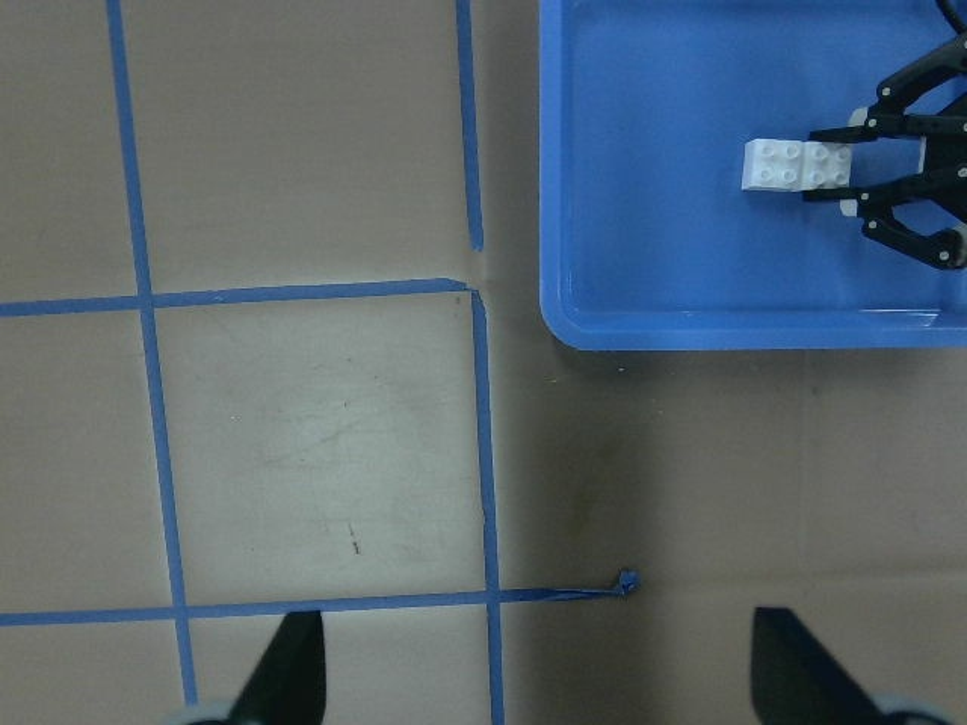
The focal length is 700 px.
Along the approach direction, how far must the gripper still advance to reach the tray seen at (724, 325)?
Roughly 33.7 cm
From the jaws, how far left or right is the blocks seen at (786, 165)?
18.8 cm right
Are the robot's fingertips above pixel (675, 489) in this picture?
No
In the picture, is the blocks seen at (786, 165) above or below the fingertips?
Above
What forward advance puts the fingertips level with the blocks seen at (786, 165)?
Roughly 33.8 cm
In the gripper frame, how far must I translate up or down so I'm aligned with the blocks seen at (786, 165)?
15.7 cm up
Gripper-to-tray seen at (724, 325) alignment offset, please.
15.0 cm right and 4.8 cm up
